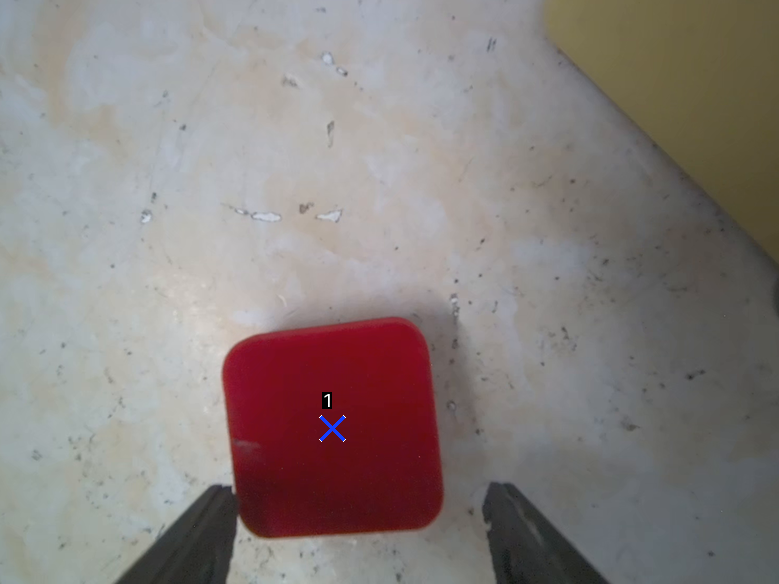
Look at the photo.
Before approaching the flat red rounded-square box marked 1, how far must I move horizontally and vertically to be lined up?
Left: 0.8cm / up: 1.7cm
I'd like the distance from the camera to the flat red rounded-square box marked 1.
About 9.0cm
